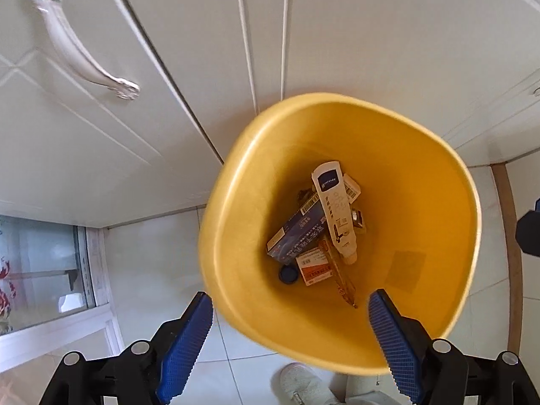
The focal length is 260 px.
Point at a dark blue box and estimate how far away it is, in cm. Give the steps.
Position in the image: (299, 233)
Edges: (288, 220), (313, 243)
Size in the image = √((313 - 288)² + (243 - 220)²) = 34 px
Real size ≈ 4.9 cm
Depth = focal length × real size / size in the image = 260 × 4.9 / 34 = 37.5 cm
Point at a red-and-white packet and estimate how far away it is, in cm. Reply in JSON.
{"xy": [316, 269], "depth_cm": 38.1}
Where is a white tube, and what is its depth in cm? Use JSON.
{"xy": [335, 212], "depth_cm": 34.0}
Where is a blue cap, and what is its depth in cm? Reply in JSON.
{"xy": [288, 274], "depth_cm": 38.5}
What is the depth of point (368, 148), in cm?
25.6
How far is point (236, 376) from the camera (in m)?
0.636
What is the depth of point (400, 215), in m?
0.307
